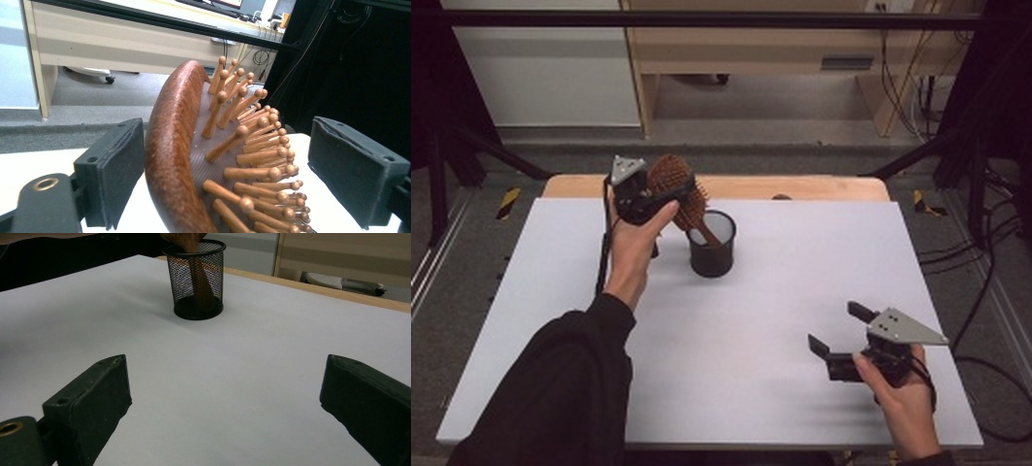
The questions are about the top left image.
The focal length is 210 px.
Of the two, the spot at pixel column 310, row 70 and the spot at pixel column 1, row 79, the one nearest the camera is the spot at pixel column 1, row 79.
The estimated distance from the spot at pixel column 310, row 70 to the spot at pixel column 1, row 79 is 1638 mm.
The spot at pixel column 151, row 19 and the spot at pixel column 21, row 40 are 626 mm apart.
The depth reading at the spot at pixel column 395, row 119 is 1032 mm.
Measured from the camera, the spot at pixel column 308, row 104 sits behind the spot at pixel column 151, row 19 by 569 mm.
